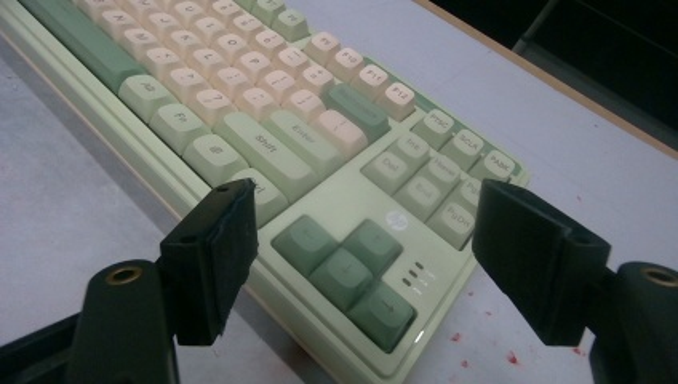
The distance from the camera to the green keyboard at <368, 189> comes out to 159mm.
